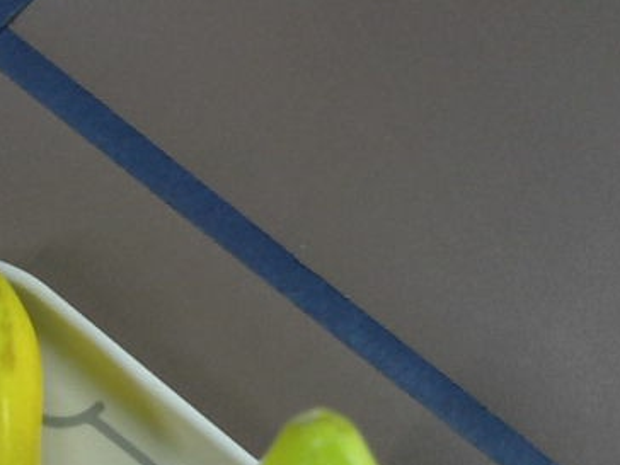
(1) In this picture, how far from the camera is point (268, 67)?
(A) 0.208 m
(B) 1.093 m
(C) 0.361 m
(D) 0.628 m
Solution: A
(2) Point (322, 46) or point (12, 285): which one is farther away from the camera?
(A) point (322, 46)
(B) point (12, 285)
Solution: A
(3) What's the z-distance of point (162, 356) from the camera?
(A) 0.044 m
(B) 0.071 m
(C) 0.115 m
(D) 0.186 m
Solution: D
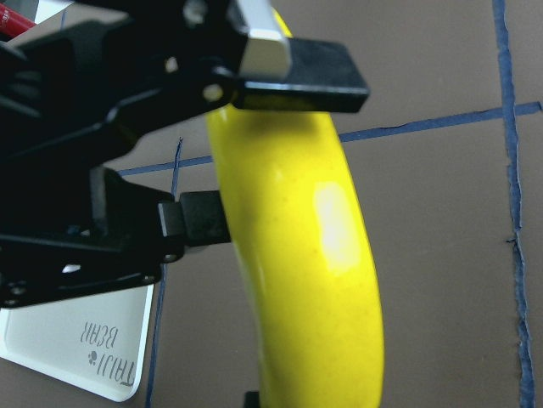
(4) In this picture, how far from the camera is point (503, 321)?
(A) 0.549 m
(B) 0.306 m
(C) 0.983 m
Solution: B
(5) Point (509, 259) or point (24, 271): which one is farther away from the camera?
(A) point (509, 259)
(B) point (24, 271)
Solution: A
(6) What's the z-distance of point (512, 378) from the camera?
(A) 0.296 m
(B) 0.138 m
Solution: A
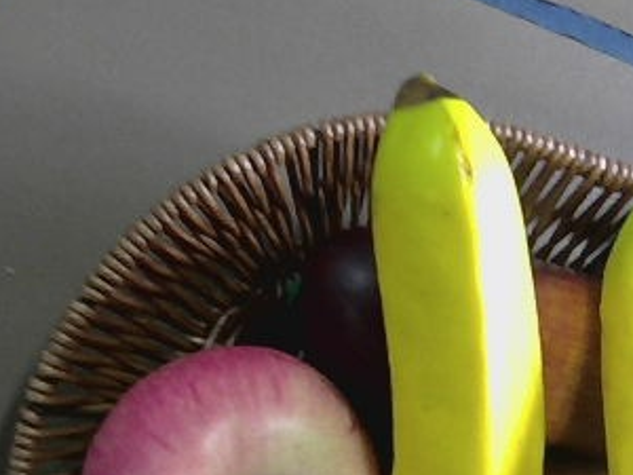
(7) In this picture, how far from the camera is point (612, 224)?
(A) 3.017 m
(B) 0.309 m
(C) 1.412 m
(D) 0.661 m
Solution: B
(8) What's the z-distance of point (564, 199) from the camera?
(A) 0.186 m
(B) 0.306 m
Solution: B
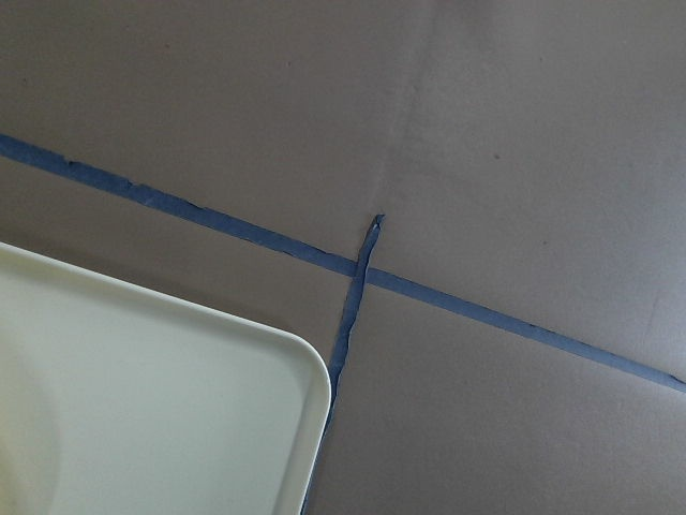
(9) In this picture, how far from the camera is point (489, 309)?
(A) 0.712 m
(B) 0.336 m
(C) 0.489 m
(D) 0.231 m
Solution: B
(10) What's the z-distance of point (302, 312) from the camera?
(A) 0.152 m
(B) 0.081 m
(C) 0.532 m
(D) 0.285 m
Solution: D
